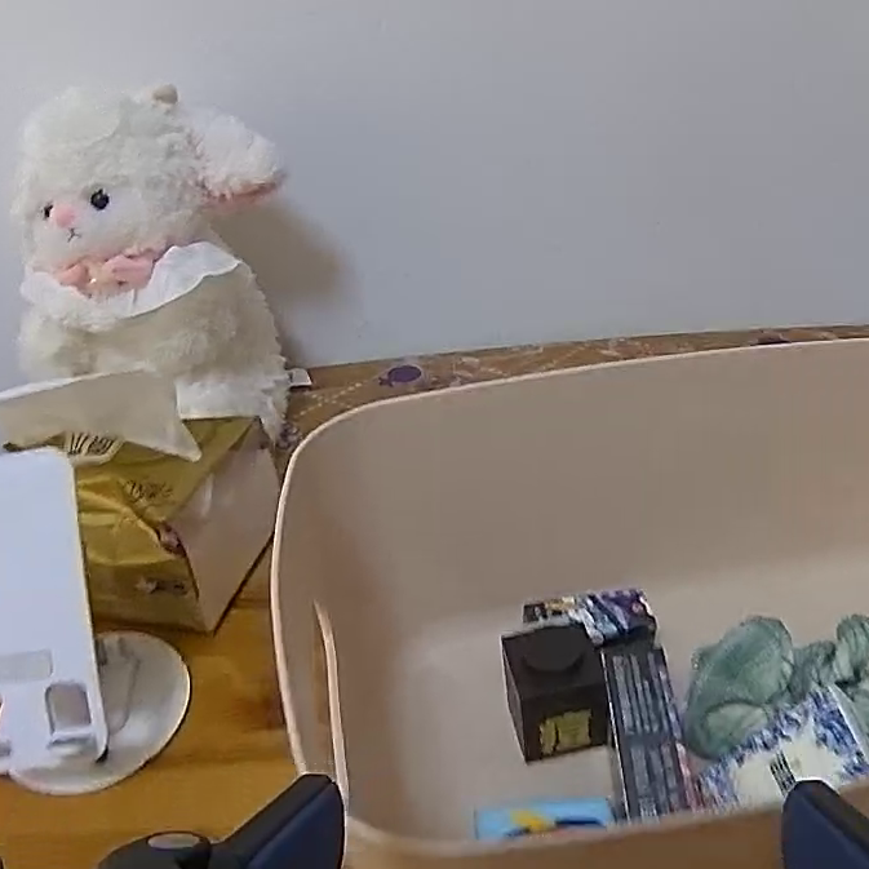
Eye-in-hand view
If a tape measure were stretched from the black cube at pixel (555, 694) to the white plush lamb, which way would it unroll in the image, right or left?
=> left
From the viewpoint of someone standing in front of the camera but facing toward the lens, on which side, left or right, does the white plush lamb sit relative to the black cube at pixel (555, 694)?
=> right
